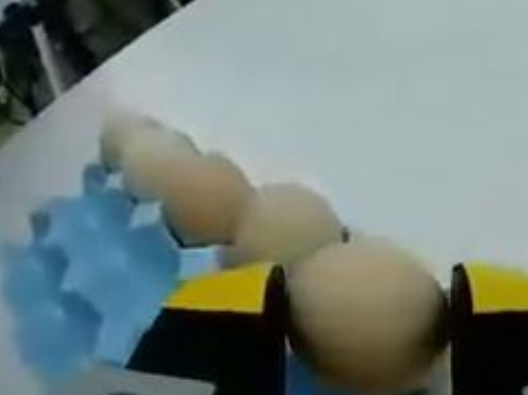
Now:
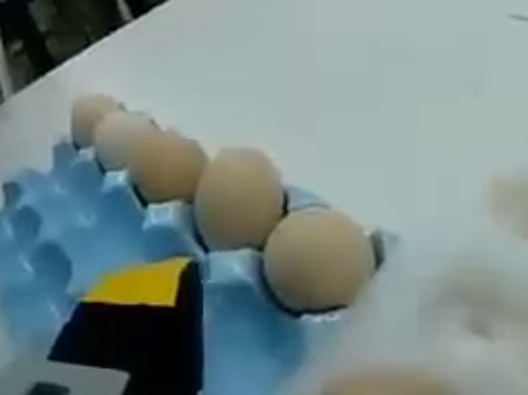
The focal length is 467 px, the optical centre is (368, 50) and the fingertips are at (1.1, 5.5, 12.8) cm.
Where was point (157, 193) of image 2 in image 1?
[192, 232]
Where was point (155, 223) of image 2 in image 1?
[190, 272]
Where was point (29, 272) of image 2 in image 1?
[59, 318]
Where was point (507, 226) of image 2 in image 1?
out of view
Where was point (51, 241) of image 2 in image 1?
[76, 289]
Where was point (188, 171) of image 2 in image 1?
[228, 202]
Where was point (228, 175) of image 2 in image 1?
[274, 209]
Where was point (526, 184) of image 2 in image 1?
out of view
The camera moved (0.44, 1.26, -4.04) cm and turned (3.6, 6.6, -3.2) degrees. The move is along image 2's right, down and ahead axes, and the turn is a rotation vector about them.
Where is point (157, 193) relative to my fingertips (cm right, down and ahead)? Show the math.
In image 1: (192, 232)
Lens distortion: large, but it has little effect on this depth
With the camera's turn undone = (192, 232) rotated by (-3.6, -6.6, 3.2) degrees = (110, 265)
Parallax in y = 265 - 193 = 72 px
Pixels from centre = 265 - 50 = 215 px
Depth = (focal length · move down - pixels from centre · move ahead) / parallax = (467 · 1.26 - 215 · (-4.04)) / 72 = (588.42 - (-868.6)) / 72 = 1457.02 / 72 = 20.2 cm
Right of the camera ≈ -10.1 cm
Down from the camera ≈ 7.0 cm
Offset = (right, down, depth) - fingertips = (-10.1, 7.0, 20.2) - (1.1, 5.5, 12.8) = (-11.2, 1.5, 7.4) cm
Between the fingers? no
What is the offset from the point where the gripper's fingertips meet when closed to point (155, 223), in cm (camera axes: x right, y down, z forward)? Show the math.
In image 1: (190, 272)
Lens distortion: large, but it has little effect on this depth
With the camera's turn undone = (190, 272) rotated by (-3.6, -6.6, 3.2) degrees = (104, 310)
Parallax in y = 310 - 223 = 87 px
Pixels from centre = 310 - 50 = 260 px
Depth = (focal length · move down - pixels from centre · move ahead) / parallax = (467 · 1.26 - 260 · (-4.04)) / 87 = (588.42 - (-1050.4)) / 87 = 1638.82 / 87 = 18.8 cm
Right of the camera ≈ -9.7 cm
Down from the camera ≈ 8.0 cm
Offset = (right, down, depth) - fingertips = (-9.7, 8.0, 18.8) - (1.1, 5.5, 12.8) = (-10.8, 2.5, 6.0) cm
Between the fingers? no
